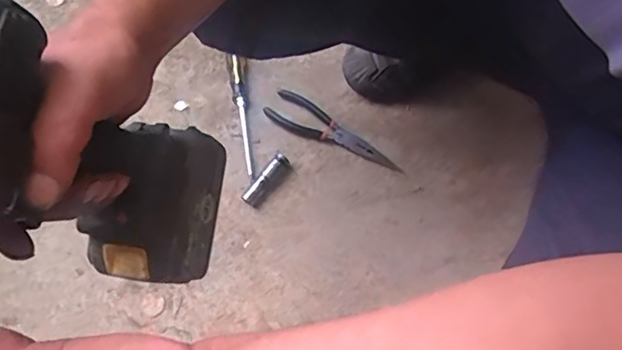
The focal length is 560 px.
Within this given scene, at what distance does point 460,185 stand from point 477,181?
2.4cm

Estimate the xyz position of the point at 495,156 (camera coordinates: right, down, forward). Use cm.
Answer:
(24.8, -2.5, 75.1)

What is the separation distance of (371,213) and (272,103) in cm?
20.6

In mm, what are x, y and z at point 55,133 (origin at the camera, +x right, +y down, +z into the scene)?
(-119, -19, 261)

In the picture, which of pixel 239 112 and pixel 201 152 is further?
pixel 239 112

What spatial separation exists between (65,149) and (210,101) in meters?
0.527

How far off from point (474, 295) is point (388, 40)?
38.5cm

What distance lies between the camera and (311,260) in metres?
0.698

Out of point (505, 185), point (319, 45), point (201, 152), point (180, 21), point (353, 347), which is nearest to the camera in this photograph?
point (353, 347)

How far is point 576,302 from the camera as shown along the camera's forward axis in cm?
23.9

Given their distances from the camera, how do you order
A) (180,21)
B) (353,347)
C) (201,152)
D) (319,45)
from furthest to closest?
(319,45) → (201,152) → (180,21) → (353,347)

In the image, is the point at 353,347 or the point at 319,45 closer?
the point at 353,347

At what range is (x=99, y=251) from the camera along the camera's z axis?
1.285 feet

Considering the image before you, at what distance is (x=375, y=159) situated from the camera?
2.438 ft

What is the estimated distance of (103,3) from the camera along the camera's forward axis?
1.042 feet

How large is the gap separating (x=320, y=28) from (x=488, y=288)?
368 mm

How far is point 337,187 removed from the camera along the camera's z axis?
28.90 inches

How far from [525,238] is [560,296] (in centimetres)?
17.3

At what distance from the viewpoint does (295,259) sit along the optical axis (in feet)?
2.294

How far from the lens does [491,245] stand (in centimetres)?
70.1

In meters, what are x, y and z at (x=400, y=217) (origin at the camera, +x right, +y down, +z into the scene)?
(0.114, 0.054, 0.712)

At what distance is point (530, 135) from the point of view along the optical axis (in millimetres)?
766

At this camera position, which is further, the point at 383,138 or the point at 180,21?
the point at 383,138
